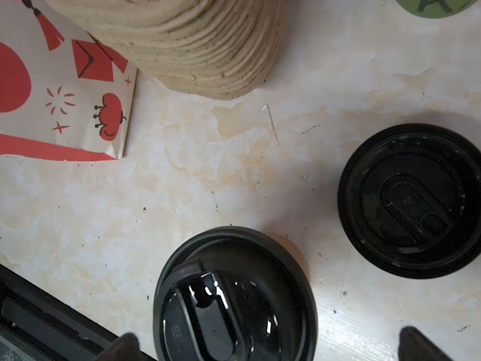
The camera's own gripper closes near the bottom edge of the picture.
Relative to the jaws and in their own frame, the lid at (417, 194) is 98 millimeters right, 2 millimeters up and 103 millimeters forward.
